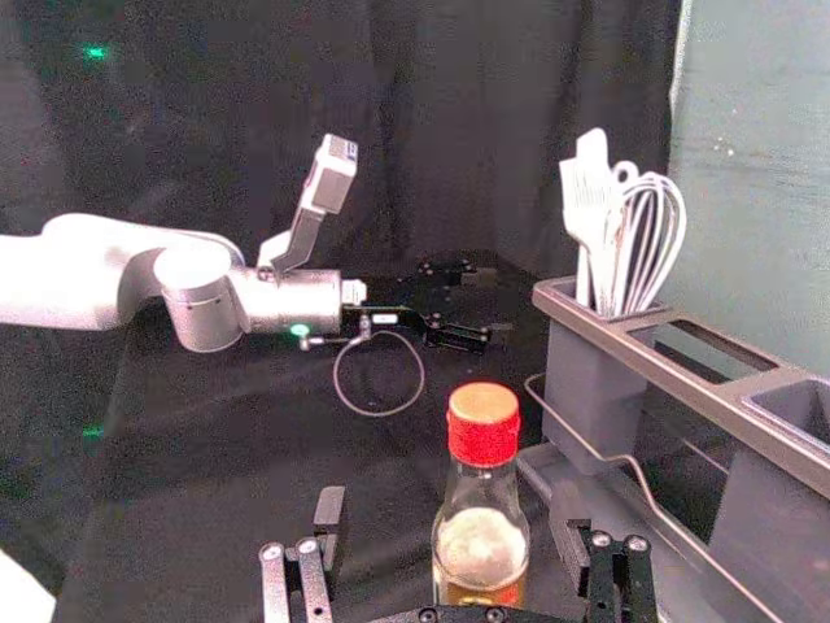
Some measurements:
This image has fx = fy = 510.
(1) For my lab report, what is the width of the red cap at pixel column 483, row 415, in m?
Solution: 0.028 m.
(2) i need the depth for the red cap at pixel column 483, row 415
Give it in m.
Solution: 0.205 m.
